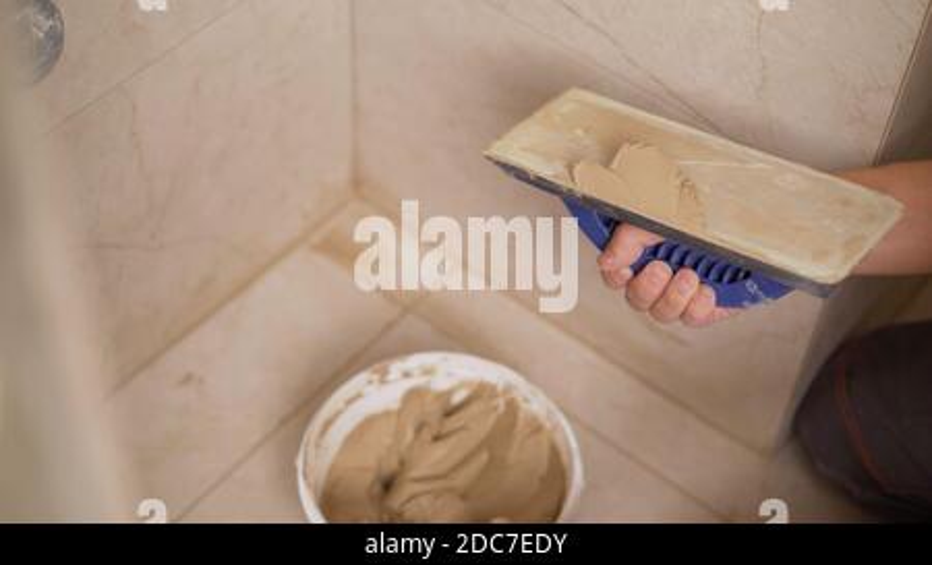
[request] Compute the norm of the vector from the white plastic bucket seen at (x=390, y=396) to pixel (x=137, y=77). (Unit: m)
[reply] roughly 0.37 m
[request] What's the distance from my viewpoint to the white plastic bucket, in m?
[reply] roughly 1.52 m
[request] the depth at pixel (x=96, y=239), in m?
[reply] roughly 1.45 m
